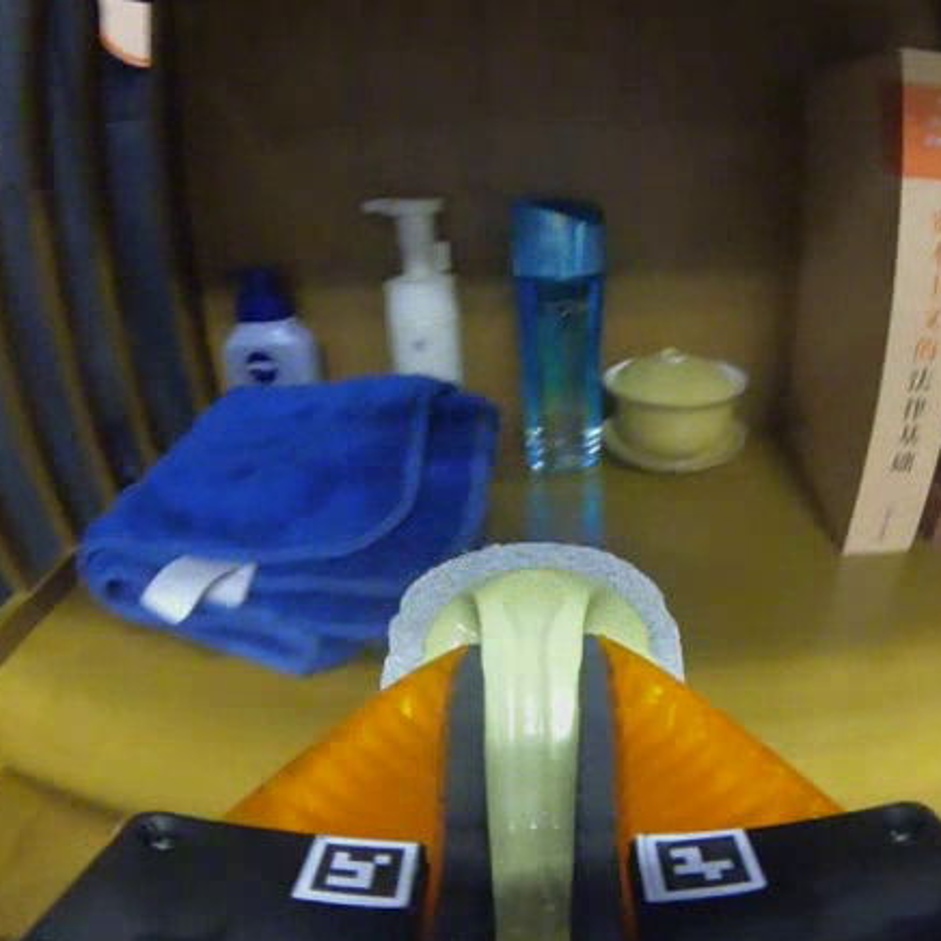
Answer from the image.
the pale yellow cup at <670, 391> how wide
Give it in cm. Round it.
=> approximately 8 centimeters
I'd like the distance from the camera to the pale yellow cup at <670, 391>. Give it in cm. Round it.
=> approximately 41 centimeters
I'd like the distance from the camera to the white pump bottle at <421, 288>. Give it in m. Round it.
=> approximately 0.44 meters
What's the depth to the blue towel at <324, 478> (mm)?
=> approximately 303 millimeters
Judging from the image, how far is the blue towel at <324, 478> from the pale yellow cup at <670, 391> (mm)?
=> approximately 210 millimeters
